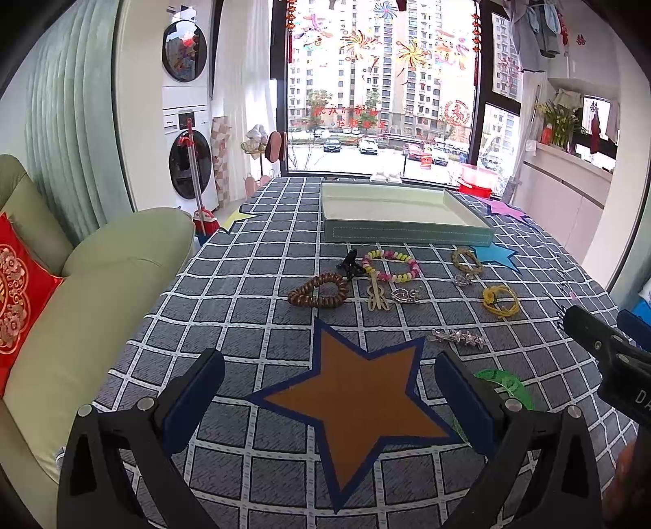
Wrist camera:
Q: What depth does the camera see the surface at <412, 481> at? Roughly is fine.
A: Around 12 cm.
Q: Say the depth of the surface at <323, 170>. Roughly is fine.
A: Around 216 cm.
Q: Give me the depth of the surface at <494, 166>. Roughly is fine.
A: Around 185 cm.
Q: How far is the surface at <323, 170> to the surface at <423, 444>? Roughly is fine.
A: Around 231 cm.
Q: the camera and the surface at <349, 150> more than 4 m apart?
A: No.
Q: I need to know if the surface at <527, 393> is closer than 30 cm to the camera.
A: Yes.
